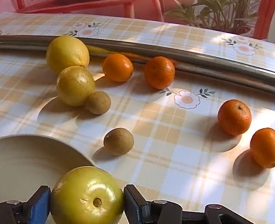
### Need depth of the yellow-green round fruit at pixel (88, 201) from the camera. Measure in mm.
about 118 millimetres

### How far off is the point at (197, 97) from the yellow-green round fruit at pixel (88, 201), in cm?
about 21.4 centimetres

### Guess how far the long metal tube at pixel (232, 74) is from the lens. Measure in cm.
about 29.7 centimetres

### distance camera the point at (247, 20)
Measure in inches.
about 32.8 inches

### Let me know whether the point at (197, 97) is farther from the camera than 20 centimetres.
yep

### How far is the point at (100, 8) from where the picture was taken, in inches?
about 26.4 inches

